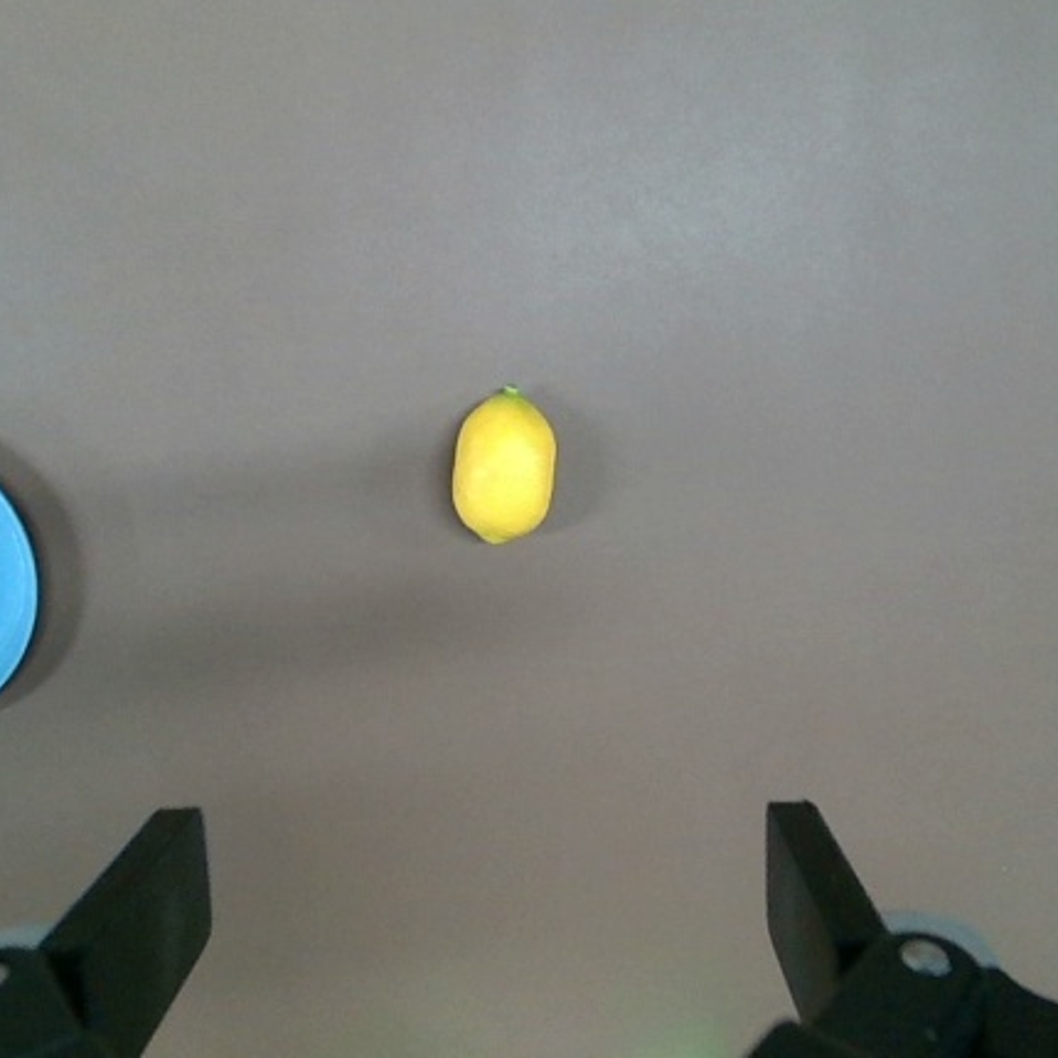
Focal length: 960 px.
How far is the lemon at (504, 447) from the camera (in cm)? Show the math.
Real span: about 9.1 cm
Edges: (504, 389), (504, 542)
Span in pixels = 542 - 389 = 153 px
Distance = focal length * real span / span in pixels = 960 * 9.1 / 153 = 57.1 cm
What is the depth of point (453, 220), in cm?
58.6
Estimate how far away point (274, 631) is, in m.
0.63
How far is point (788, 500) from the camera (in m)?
0.62
